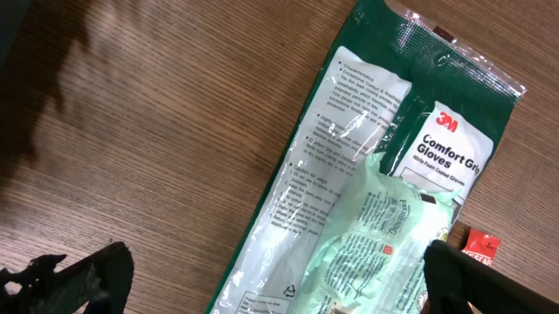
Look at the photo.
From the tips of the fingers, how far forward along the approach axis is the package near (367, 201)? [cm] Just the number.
5.6
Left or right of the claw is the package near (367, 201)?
right
